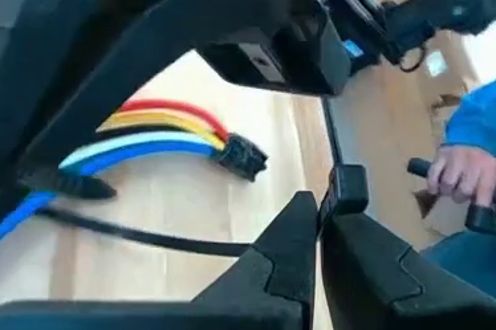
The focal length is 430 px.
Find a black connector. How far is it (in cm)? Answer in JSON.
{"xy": [242, 158], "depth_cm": 25.0}
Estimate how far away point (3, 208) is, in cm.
8.1
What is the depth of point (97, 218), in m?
0.17
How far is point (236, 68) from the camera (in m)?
0.17
